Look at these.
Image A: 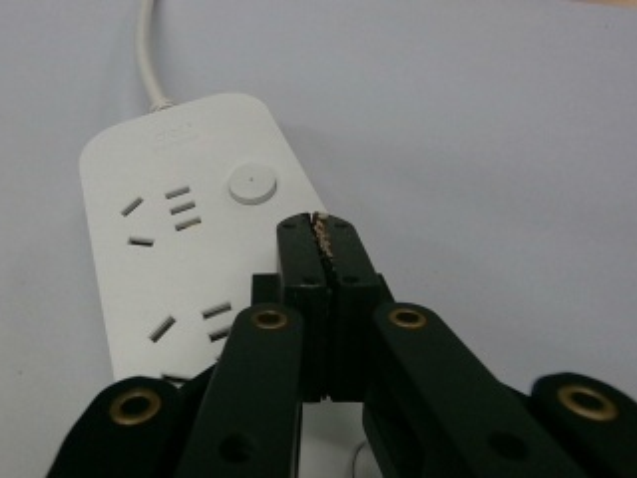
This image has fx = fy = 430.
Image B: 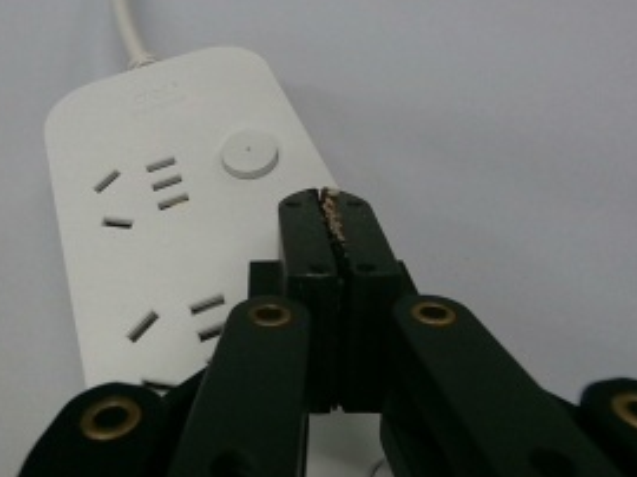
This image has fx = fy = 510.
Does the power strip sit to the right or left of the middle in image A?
left
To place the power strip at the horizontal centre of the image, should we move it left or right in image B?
right
